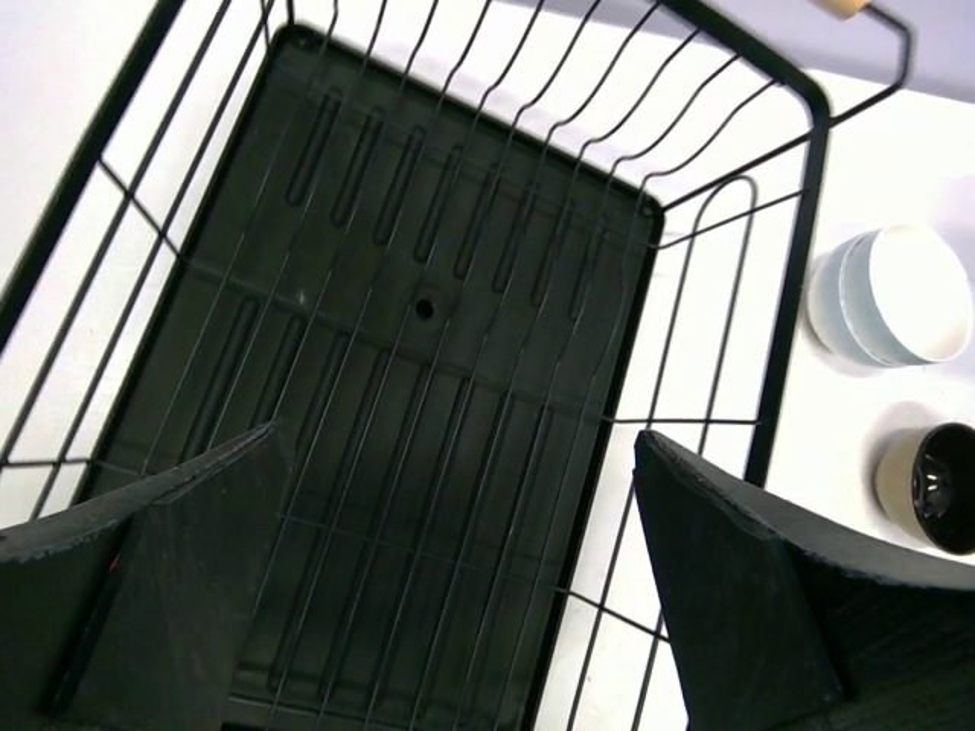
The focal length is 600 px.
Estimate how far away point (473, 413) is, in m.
0.411
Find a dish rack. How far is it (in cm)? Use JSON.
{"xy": [401, 232], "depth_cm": 40.7}
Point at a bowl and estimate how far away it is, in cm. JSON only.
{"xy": [925, 472], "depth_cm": 55.0}
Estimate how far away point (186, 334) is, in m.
0.349
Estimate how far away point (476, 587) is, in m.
0.394
